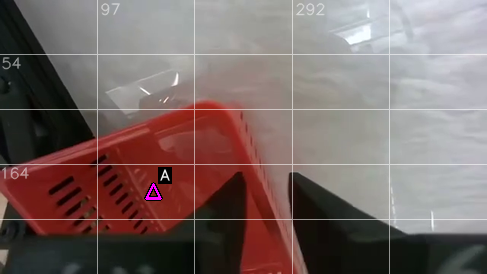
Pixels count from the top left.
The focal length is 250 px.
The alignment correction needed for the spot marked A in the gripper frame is 0.082 m to the left and 0.047 m down.
